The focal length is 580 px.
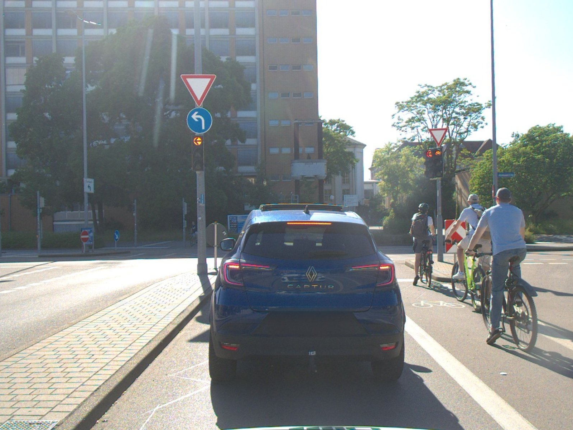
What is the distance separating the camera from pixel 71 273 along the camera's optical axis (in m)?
17.2

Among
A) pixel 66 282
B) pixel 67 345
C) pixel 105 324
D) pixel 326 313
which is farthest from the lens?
pixel 66 282

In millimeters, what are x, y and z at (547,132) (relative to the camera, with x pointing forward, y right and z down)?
(43902, 20096, -6048)

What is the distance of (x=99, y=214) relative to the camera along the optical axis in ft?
219

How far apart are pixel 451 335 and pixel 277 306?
341cm

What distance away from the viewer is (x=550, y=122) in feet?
154

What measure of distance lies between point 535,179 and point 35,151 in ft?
134

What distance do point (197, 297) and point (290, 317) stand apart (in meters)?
5.29

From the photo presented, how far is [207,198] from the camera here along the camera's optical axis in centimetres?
5334

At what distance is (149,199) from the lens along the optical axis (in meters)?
51.8

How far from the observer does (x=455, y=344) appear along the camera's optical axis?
687cm

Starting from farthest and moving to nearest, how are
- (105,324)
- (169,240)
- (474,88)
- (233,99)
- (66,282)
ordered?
1. (474,88)
2. (233,99)
3. (169,240)
4. (66,282)
5. (105,324)

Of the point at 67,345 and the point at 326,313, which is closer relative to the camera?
the point at 326,313

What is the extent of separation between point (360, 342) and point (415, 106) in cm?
6681

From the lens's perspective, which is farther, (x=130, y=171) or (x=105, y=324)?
(x=130, y=171)

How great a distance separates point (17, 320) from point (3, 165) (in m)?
77.9

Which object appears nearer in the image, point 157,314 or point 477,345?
point 477,345

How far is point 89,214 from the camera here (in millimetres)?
66891

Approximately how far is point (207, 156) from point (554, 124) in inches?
1190

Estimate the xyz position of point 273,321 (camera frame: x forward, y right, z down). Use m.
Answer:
(4.80, -0.11, 0.84)

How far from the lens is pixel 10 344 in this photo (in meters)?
7.12

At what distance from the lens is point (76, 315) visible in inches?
355

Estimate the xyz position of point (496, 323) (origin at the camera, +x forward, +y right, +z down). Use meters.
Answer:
(6.81, 2.50, 1.23)
